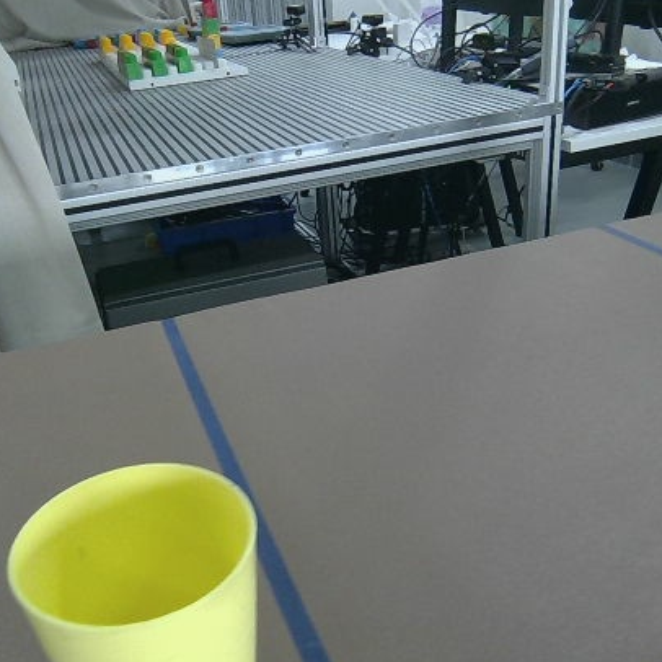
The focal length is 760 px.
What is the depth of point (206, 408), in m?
0.473
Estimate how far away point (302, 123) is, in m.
1.346
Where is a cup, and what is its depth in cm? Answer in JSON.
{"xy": [132, 566], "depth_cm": 28.4}
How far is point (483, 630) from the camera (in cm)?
30.4
